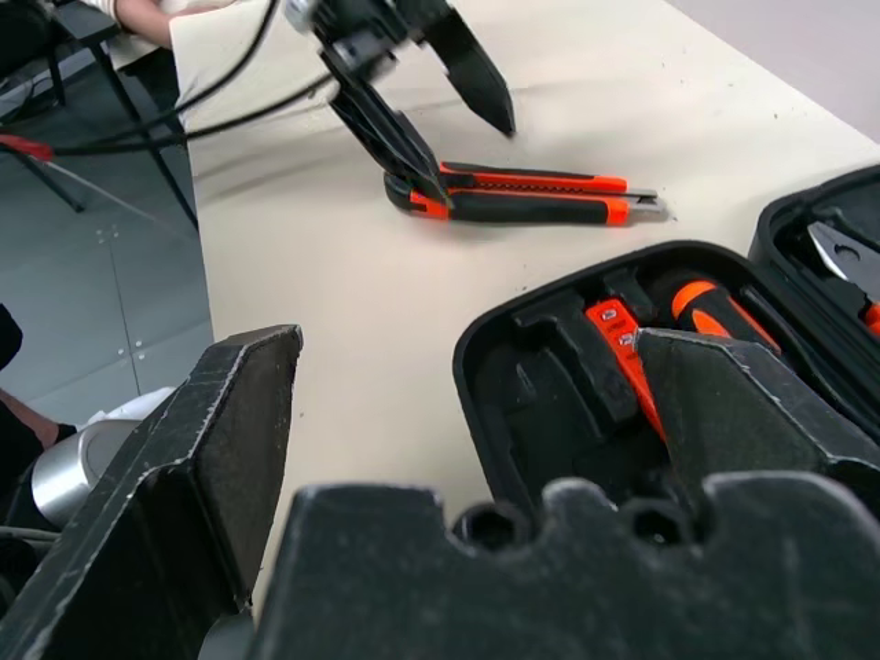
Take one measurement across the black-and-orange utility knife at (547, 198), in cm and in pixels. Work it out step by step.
Real size ≈ 15.1 cm
Edge pixels: (386, 186), (664, 208)
Size in the image = √((664 - 386)² + (208 - 186)²) = 279 px
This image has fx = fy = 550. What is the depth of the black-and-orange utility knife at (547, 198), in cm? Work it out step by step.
Depth = focal length × real size / size in the image = 550 × 15.1 / 279 = 29.8 cm
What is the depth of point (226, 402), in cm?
6.5
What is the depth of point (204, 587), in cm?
6.3
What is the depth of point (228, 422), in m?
0.066
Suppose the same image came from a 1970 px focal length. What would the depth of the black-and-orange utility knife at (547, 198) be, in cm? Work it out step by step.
Depth = focal length × real size / size in the image = 1970 × 15.1 / 279 = 106.6 cm
